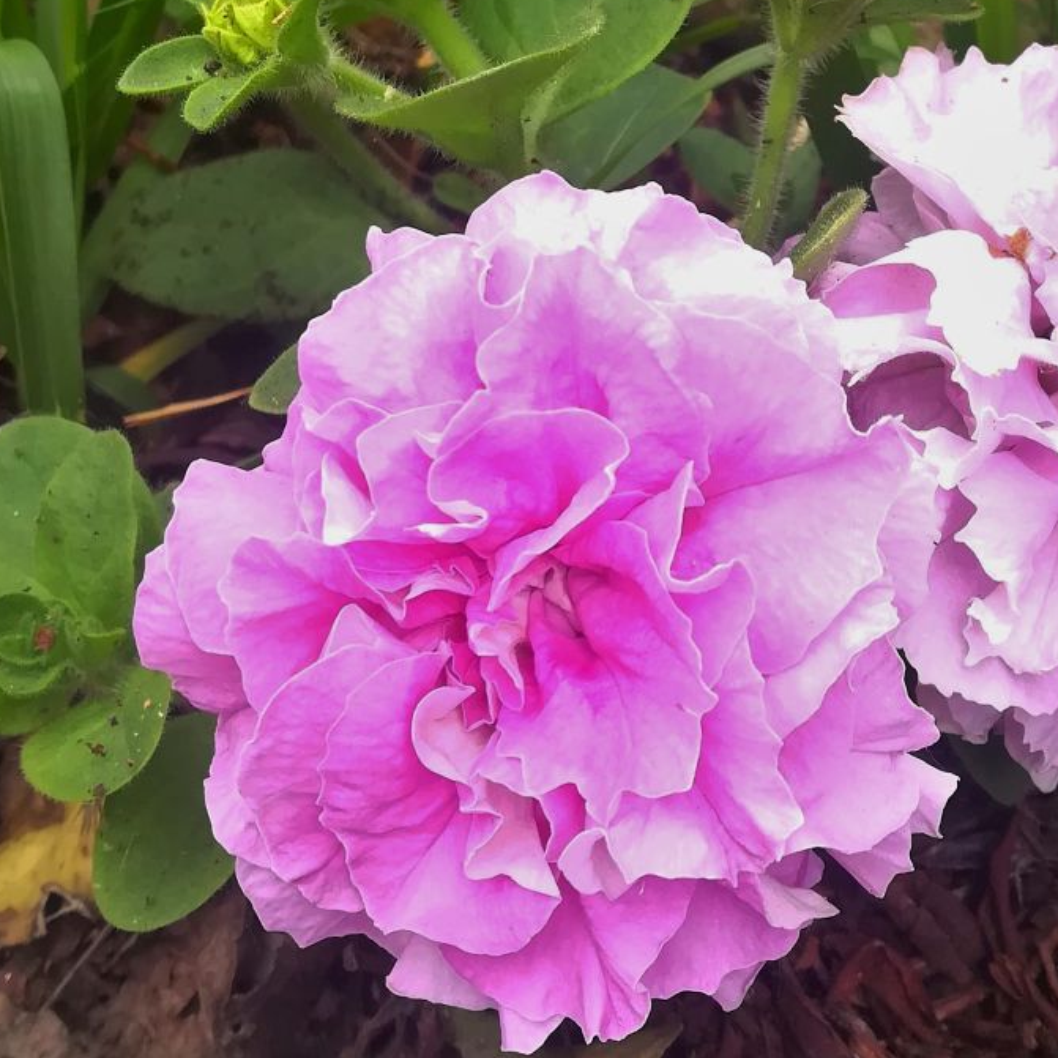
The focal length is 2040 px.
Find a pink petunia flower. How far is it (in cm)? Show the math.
Location: (555, 615)
Endpoints: (516, 1047), (599, 196)
Apparent size = √((599 - 516)² + (1047 - 196)²) = 855 px
Physical size ≈ 7.0 cm
Distance from the camera = focal length × physical size / apparent size = 2040 × 7.0 / 855 = 16.7 cm
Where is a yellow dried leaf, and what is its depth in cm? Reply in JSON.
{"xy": [2, 880], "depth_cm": 21.8}
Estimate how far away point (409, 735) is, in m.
0.166
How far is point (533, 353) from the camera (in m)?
0.164
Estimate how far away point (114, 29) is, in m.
0.241
